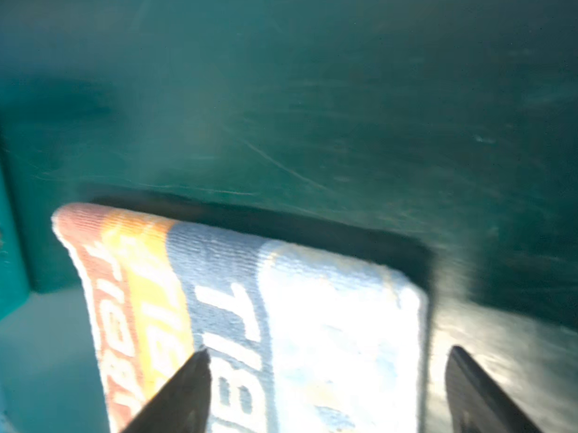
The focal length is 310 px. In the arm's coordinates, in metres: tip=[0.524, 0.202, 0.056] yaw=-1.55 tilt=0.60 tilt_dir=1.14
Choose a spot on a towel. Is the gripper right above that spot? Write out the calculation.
Towel: at (307, 321)
Going straight down, the gripper lands at: (350, 325)
Gap right in the picture ≈ -0.019 m
Gap up in the picture ≈ -0.005 m
Picture right, in the arm's axes = (cos(yaw), sin(yaw)) = (cos(-1.55), sin(-1.55)) = (0.021, -1.000)
Picture up, in the arm's axes = (-sin(yaw), cos(yaw)) = (1.000, 0.021)
Move = gap right × picture right + gap up × picture up = -0.019 × (0.021, -1.000) + (-0.005) × (1.000, 0.021) = (-0.005, 0.019) m
Goal = tip + move = (0.524, 0.202) + (-0.005, 0.019) = (0.519, 0.221) m
Length of the move = √((-0.005)² + 0.019²) = 0.01965 m
Lined up (within 0.02 m)? 0.01965 < 0.02, so yes
